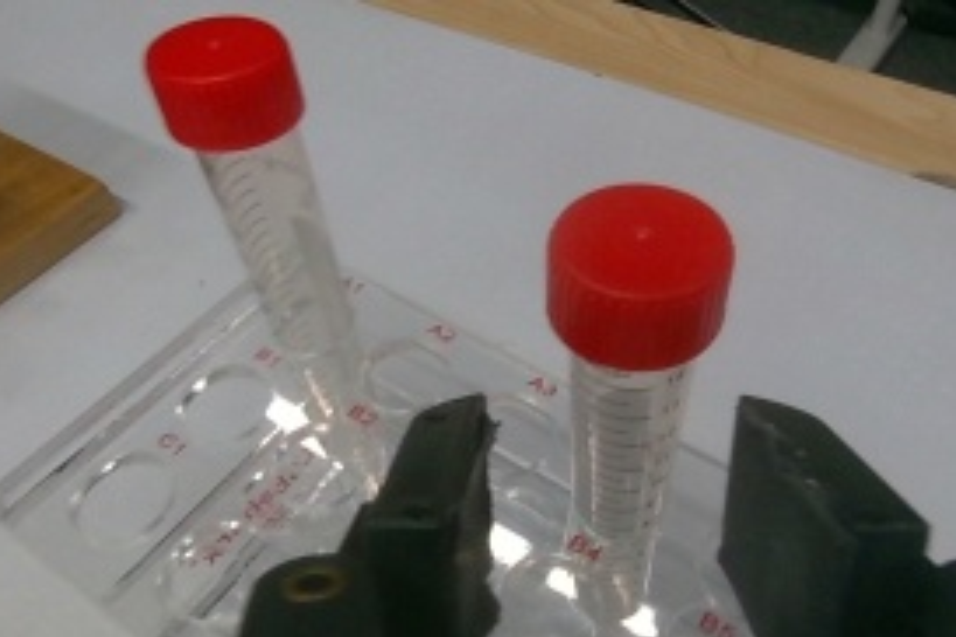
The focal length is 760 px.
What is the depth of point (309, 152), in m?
0.30
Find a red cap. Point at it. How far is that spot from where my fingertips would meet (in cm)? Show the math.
Where the fingertips would meet: at (594, 463), depth ~ 11.2 cm
Red cap: at (218, 61), depth ~ 10.6 cm
Forward = object depth - fingertip depth = 10.6 - 11.2 = -0.6 cm
Right of the fingertips ~ -5.3 cm
Down from the fingertips ~ -5.7 cm
Distance = sqrt(forward**2 + right**2 + down**2) = sqrt((-0.6)**2 + (-5.3)**2 + (-5.7)**2) = 7.8 cm
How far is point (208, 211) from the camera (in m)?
0.28
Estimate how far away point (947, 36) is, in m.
1.50
